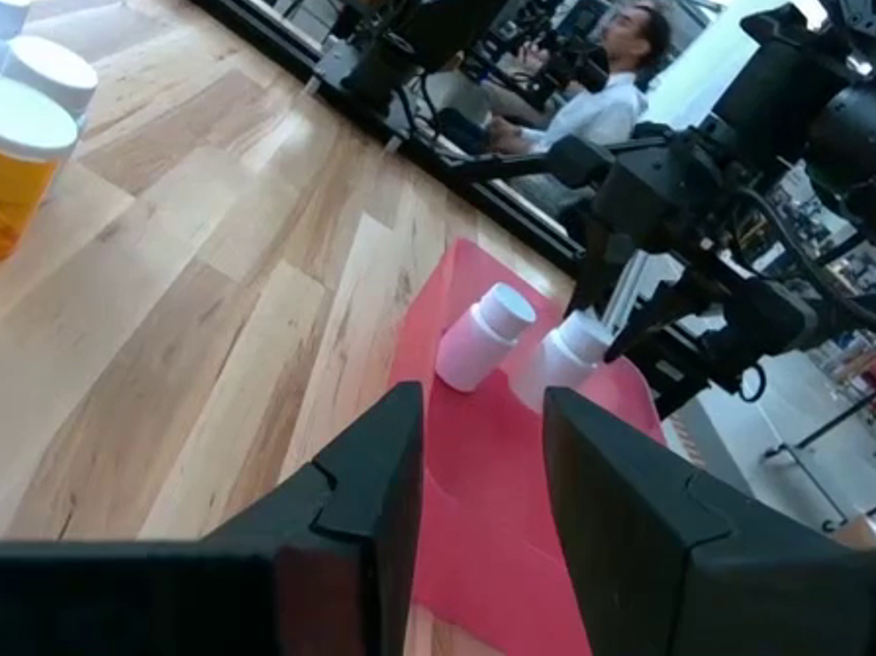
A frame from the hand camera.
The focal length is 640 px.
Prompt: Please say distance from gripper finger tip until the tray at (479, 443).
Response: 31.4 cm

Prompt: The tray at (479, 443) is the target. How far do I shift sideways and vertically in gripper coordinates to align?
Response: right by 1.8 cm, then down by 16.9 cm

